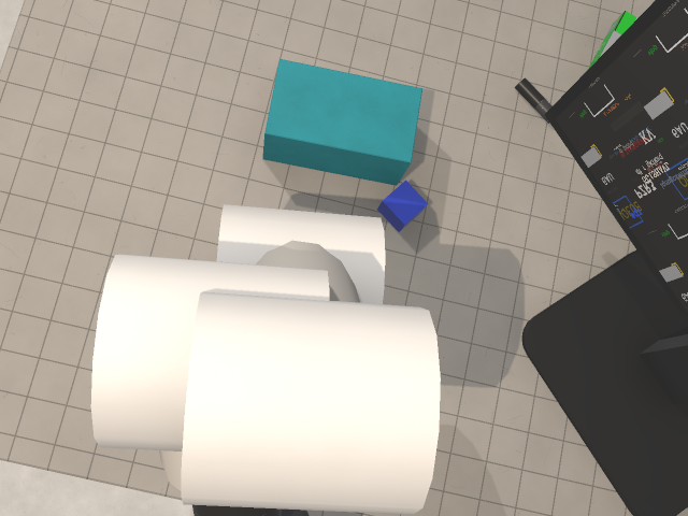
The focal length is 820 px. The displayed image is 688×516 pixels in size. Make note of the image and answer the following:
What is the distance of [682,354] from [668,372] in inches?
1.73

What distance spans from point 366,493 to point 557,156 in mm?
540

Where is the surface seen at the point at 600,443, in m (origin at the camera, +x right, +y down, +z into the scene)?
(0.235, 0.170, 0.754)

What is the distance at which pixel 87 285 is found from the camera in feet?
2.42

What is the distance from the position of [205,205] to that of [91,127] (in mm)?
129

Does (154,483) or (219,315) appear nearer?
(219,315)

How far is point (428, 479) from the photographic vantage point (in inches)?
13.99

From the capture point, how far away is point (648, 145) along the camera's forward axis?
576mm

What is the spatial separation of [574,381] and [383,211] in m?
0.24

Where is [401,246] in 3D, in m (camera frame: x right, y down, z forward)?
(0.054, -0.011, 0.779)

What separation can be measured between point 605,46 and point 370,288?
442mm

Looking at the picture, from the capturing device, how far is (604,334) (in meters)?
0.78

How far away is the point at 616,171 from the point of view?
0.63 m

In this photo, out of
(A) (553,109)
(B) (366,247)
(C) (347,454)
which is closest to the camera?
(C) (347,454)

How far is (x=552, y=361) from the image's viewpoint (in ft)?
2.51

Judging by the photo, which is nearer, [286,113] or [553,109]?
[553,109]

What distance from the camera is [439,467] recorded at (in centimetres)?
74.2

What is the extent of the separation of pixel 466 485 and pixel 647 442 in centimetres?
17.5

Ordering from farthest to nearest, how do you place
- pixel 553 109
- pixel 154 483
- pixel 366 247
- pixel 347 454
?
pixel 154 483, pixel 553 109, pixel 366 247, pixel 347 454

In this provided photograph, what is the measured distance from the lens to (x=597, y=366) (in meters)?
0.77

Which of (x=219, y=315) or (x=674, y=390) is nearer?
(x=219, y=315)

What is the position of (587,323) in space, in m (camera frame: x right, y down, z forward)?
(0.230, 0.061, 0.776)

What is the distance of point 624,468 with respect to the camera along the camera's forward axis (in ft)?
2.47
